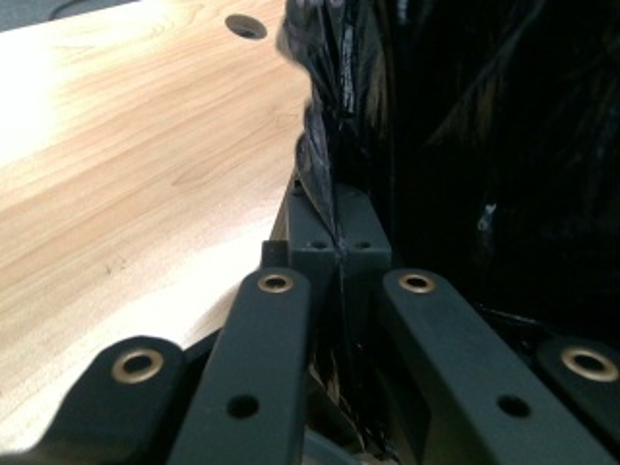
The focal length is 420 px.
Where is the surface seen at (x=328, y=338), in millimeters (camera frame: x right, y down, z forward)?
(4, 23, 91)

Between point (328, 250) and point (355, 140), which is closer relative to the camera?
point (328, 250)

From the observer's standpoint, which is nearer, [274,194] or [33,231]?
[33,231]

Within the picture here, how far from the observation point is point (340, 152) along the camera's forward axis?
0.118m

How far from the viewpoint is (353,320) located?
8.7 cm

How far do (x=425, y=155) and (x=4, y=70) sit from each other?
358mm

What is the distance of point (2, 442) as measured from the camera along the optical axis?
0.197 metres

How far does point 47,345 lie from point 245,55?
0.345 m

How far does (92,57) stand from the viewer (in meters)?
0.370

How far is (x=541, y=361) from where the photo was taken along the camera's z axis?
0.062 meters

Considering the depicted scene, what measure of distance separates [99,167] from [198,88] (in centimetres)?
13.4

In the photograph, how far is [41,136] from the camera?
30.4 centimetres

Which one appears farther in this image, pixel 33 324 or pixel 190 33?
pixel 190 33

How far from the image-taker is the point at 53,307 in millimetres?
239

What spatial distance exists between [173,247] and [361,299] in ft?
0.742

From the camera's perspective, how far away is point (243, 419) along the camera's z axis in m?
0.050

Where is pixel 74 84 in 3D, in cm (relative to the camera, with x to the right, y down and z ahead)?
(-19.8, -12.4, 34.5)
